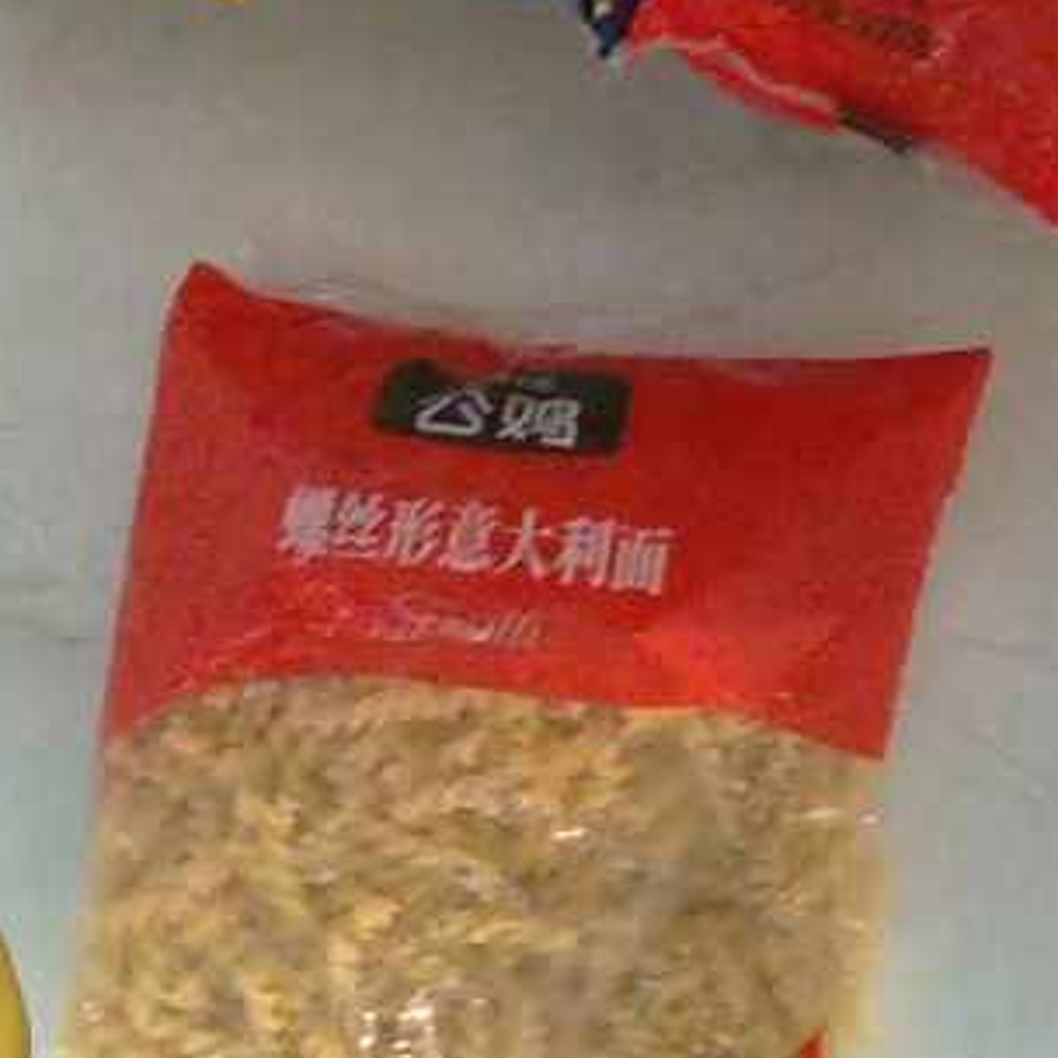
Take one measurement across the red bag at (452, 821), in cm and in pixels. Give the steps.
Physical size ≈ 15.1 cm
Edges: (105, 779), (861, 872)
Size in pixels = sqrt((861 - 105)^2 + (872 - 779)^2) = 762 px
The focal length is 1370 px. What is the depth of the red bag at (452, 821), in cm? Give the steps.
Distance from the camera = focal length * physical size / size in pixels = 1370 * 15.1 / 762 = 27.1 cm
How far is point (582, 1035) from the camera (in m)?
0.256
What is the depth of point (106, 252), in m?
0.327
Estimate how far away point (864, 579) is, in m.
0.266
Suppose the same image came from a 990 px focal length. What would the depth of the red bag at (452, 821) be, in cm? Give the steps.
Distance from the camera = focal length * physical size / size in pixels = 990 * 15.1 / 762 = 19.6 cm
